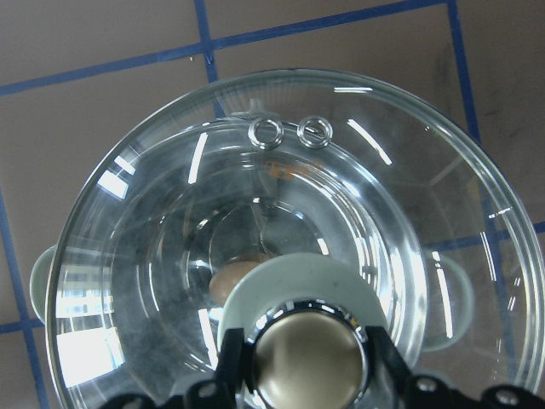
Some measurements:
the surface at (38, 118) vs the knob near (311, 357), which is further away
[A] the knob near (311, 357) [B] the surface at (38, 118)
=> [B] the surface at (38, 118)
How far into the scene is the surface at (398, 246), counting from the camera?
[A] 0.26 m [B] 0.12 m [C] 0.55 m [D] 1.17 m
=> [A] 0.26 m
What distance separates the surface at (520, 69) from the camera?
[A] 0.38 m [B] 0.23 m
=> [A] 0.38 m
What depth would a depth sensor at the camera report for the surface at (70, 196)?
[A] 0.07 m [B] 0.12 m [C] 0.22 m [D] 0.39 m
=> [D] 0.39 m
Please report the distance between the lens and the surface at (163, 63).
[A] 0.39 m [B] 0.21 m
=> [A] 0.39 m
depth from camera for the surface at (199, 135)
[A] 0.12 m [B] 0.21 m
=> [B] 0.21 m
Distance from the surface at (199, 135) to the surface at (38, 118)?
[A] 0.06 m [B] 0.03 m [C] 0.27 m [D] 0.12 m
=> [C] 0.27 m
